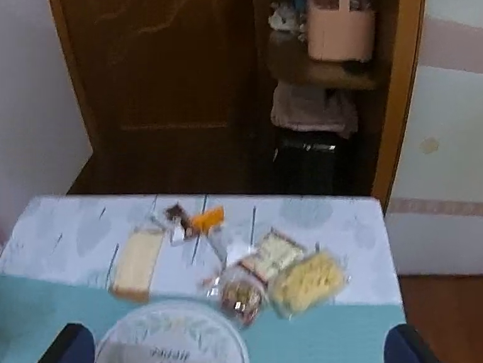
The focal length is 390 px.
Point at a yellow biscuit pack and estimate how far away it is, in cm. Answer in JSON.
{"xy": [310, 280], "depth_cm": 49.0}
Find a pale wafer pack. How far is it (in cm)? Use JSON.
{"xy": [138, 265], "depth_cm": 55.6}
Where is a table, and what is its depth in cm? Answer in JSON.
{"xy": [326, 353], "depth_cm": 44.5}
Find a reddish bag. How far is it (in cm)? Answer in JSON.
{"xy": [241, 296], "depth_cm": 48.5}
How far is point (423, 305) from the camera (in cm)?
120.6
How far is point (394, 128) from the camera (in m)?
0.874
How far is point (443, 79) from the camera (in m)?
0.773
